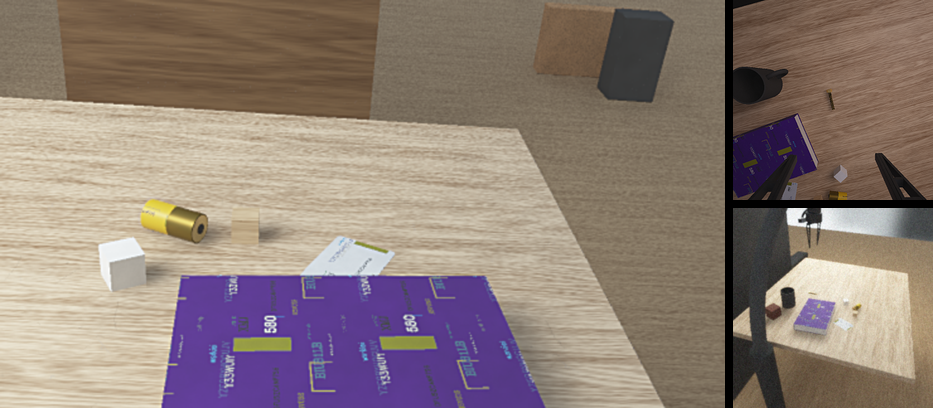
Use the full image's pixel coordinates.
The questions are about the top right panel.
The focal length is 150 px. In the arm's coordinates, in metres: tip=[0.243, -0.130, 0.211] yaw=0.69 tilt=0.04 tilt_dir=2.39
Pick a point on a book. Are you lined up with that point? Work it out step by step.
Book: pixel (764, 153)
Spot straight below the gripper: (836, 99)
Offset right in the image ≈ -0.183 m
Offset up in the image ≈ -0.132 m
Image right, in the arm's axes = (cos(yaw), sin(yaw)) = (cos(0.69), sin(0.69)) = (0.771, 0.637)
Image up, in the arm's axes = (-sin(yaw), cos(yaw)) = (-0.637, 0.771)
Move = offset right × image right + offset up × image up = -0.183 × (0.771, 0.637) + (-0.132) × (-0.637, 0.771) = (-0.057, -0.218) m
Target = tip + move = (0.243, -0.130) + (-0.057, -0.218) = (0.186, -0.348) m
Length of the move = √((-0.057)² + (-0.218)²) = 0.225 m
Lined up (within 0.02 m)? 0.225 ≥ 0.02, so no
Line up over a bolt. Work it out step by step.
Bolt: pixel (831, 98)
Spot straight below the gripper: (836, 99)
Offset right in the image ≈ -0.014 m
Offset up in the image ≈ 0.003 m
Image right, in the arm's axes = (cos(yaw), sin(yaw)) = (cos(0.69), sin(0.69)) = (0.771, 0.637)
Image up, in the arm's axes = (-sin(yaw), cos(yaw)) = (-0.637, 0.771)
Move = offset right × image right + offset up × image up = -0.014 × (0.771, 0.637) + 0.003 × (-0.637, 0.771) = (-0.013, -0.007) m
Target = tip + move = (0.243, -0.130) + (-0.013, -0.007) = (0.230, -0.137) m
Length of the move = √((-0.013)² + (-0.007)²) = 0.015 m
Lined up to begin with (within 0.02 m)? 0.015 < 0.02, so yes
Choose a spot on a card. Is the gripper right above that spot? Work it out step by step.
Card: pixel (789, 191)
Spot straight below the gripper: (836, 99)
Offset right in the image ≈ -0.138 m
Offset up in the image ≈ -0.271 m
Image right, in the arm's axes = (cos(yaw), sin(yaw)) = (cos(0.69), sin(0.69)) = (0.771, 0.637)
Image up, in the arm's axes = (-sin(yaw), cos(yaw)) = (-0.637, 0.771)
Move = offset right × image right + offset up × image up = -0.138 × (0.771, 0.637) + (-0.271) × (-0.637, 0.771) = (0.066, -0.297) m
Target = tip + move = (0.243, -0.130) + (0.066, -0.297) = (0.309, -0.427) m
Length of the move = √(0.066² + (-0.297)²) = 0.304 m
Lined up (within 0.02 m)? 0.304 ≥ 0.02, so no
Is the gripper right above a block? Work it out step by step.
Block: pixel (840, 173)
Spot straight below the gripper: (836, 99)
Offset right in the image ≈ 0.008 m
Offset up in the image ≈ -0.199 m
Image right, in the arm's axes = (cos(yaw), sin(yaw)) = (cos(0.69), sin(0.69)) = (0.771, 0.637)
Image up, in the arm's axes = (-sin(yaw), cos(yaw)) = (-0.637, 0.771)
Move = offset right × image right + offset up × image up = 0.008 × (0.771, 0.637) + (-0.199) × (-0.637, 0.771) = (0.133, -0.148) m
Target = tip + move = (0.243, -0.130) + (0.133, -0.148) = (0.376, -0.278) m
Length of the move = √(0.133² + (-0.148)²) = 0.199 m
Lined up (within 0.02 m)? 0.199 ≥ 0.02, so no
